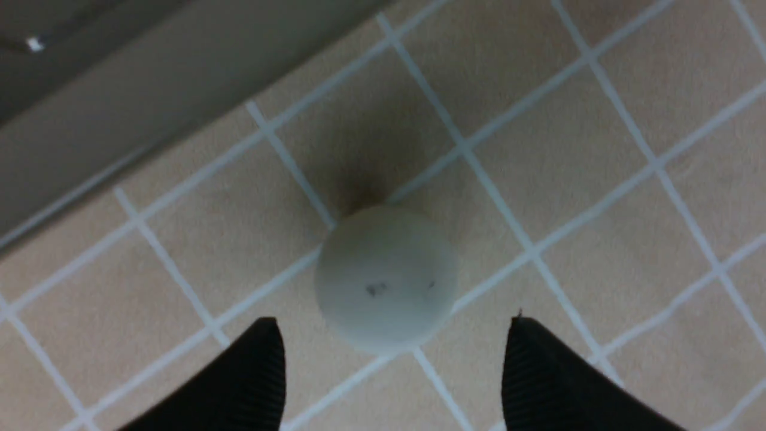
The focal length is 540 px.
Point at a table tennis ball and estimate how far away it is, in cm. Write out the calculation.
Location: (386, 267)
Edge pixels: (360, 350), (412, 212)
Apparent size = √((412 - 360)² + (350 - 212)²) = 147 px
True size ≈ 3.8 cm
Distance = focal length · true size / apparent size = 540 · 3.8 / 147 = 14.0 cm
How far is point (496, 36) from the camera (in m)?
0.168
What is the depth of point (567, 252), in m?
0.173
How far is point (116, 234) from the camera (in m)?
0.166
